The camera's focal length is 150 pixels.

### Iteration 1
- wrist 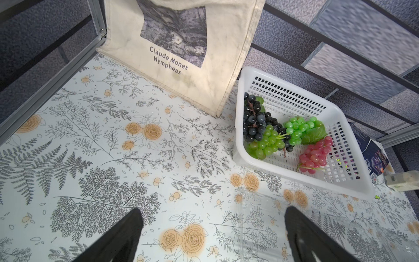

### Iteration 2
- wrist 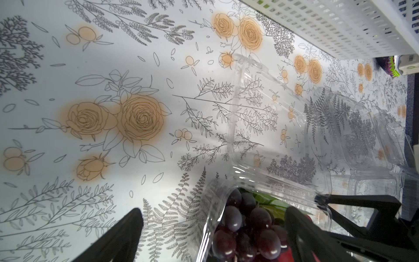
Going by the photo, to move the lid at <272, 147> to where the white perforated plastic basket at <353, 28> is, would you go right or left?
Right.
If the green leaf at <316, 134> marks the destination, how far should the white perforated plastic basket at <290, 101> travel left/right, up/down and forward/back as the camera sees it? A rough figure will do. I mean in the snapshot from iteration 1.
3 inches right, then 4 inches down, then 1 inch back.
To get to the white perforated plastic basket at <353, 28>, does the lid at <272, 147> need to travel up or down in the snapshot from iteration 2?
Up.
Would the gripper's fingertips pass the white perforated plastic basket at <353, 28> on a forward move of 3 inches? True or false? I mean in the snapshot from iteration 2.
False.
